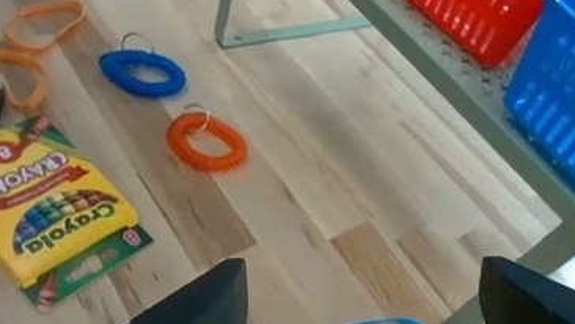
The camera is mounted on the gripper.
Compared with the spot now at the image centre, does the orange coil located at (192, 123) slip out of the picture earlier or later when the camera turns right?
Earlier.
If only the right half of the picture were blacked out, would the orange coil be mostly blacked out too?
No.
